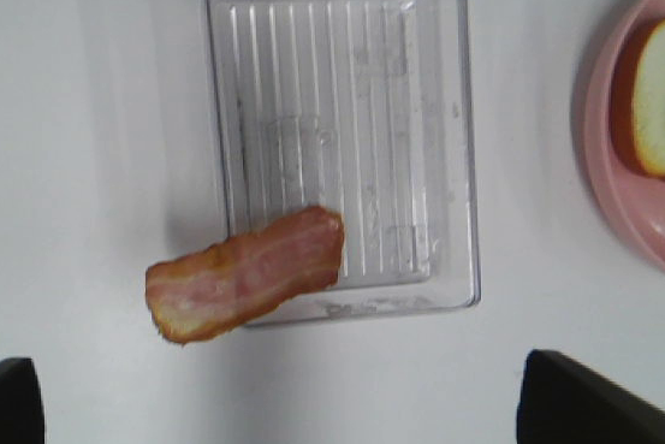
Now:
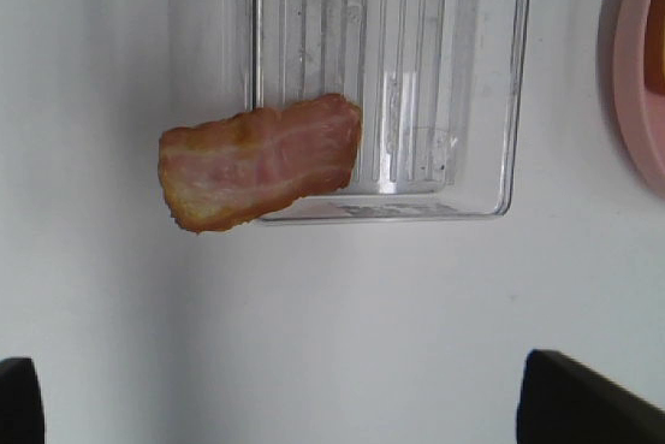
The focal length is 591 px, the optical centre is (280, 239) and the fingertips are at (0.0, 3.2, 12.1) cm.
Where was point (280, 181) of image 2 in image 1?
[263, 289]
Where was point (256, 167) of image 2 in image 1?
[235, 283]
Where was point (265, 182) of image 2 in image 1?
[245, 294]
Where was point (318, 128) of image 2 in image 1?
[299, 237]
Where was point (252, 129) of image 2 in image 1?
[228, 254]
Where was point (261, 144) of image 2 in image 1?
[239, 264]
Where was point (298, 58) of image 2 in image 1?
[280, 180]
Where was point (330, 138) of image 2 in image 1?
[313, 244]
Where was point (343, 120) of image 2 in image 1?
[324, 228]
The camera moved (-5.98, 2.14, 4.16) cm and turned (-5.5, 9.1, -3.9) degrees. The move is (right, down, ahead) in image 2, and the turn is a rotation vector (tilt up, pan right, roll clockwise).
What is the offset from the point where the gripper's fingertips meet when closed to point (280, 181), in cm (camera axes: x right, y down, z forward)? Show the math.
In image 1: (263, 289)
Lens distortion: small
With the camera's turn undone = (263, 289) rotated by (5.5, -9.1, 3.9) degrees = (167, 228)
Parallax in x = 167 - 280 = -113 px
Pixels from centre = 167 - 280 = -113 px
Depth = (focal length * move right - pixels from centre * move ahead) / parallax = (591 * (-5.98) - (-113) * 4.16) / (-113) = (-3534.18 - (-470.08)) / (-113) = -3064.1 / (-113) = 27.1 cm
Right of the camera = (x - centre x) * depth / focal length = (280 - 280) * 27.1 / 591 = 0.0 cm
Down from the camera = (y - centre y) * depth / focal length = (181 - 239) * 27.1 / 591 = -2.7 cm
Offset = (right, down, depth) - fingertips = (0.0, -2.7, 27.1) - (0.0, 3.2, 12.1) = (0.0, -5.9, 15.0) cm
Between the fingers? no
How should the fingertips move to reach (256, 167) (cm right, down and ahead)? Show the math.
In image 1: (235, 283)
Lens distortion: small
With the camera's turn undone = (235, 283) rotated by (5.5, -9.1, 3.9) degrees = (138, 220)
Parallax in x = 138 - 256 = -118 px
Pixels from centre = 138 - 280 = -142 px
Depth = (focal length * move right - pixels from centre * move ahead) / parallax = (591 * (-5.98) - (-142) * 4.16) / (-118) = (-3534.18 - (-590.72)) / (-118) = -2943.46 / (-118) = 24.9 cm
Right of the camera = (x - centre x) * depth / focal length = (256 - 280) * 24.9 / 591 = -1.0 cm
Down from the camera = (y - centre y) * depth / focal length = (167 - 239) * 24.9 / 591 = -3.0 cm
Offset = (right, down, depth) - fingertips = (-1.0, -3.0, 24.9) - (0.0, 3.2, 12.1) = (-1.0, -6.2, 12.8) cm
Between the fingers? no
